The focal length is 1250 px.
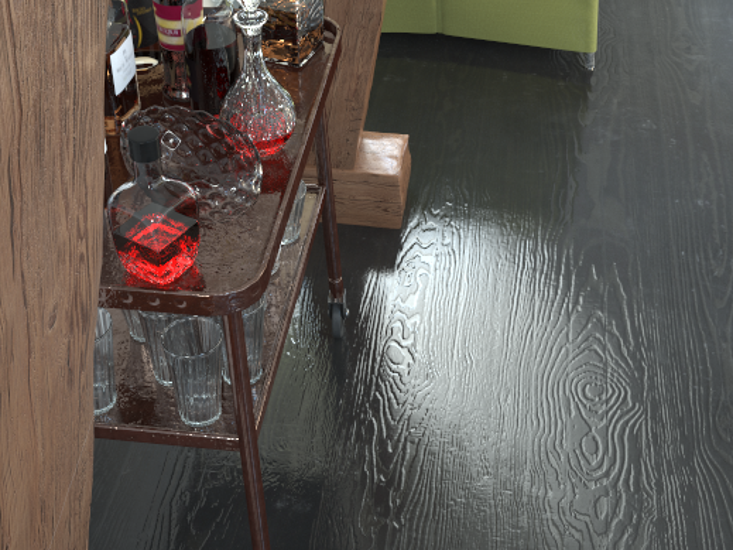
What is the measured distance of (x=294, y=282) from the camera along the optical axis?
2.11 metres

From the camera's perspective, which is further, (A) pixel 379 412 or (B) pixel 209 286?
(A) pixel 379 412

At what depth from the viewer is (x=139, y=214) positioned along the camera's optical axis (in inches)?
61.5

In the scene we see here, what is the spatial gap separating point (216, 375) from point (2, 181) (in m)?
1.49

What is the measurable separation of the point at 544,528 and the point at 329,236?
671 mm

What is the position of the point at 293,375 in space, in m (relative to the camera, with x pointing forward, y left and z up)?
(2.52, 0.15, -0.20)

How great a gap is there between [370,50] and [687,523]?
1138 millimetres

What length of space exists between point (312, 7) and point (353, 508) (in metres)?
0.88

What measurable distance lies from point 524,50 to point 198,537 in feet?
6.13

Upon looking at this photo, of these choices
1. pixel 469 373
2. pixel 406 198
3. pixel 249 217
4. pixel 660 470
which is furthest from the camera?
pixel 406 198

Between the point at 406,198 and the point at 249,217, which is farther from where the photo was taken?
the point at 406,198

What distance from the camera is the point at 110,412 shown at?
1.89 meters

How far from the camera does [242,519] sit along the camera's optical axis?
7.37ft

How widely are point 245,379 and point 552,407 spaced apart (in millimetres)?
895

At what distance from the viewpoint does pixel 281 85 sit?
1.83m

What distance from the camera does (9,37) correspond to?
1.05ft

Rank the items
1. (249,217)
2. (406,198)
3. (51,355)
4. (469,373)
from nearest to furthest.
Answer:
1. (51,355)
2. (249,217)
3. (469,373)
4. (406,198)

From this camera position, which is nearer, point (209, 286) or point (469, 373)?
point (209, 286)

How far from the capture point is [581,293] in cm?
271

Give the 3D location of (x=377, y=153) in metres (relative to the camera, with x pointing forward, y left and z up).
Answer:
(2.87, -0.03, 0.28)

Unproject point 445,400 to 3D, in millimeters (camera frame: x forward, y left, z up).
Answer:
(2465, -155, -245)

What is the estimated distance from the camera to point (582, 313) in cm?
266

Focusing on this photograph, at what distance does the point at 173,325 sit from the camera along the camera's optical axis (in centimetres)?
181
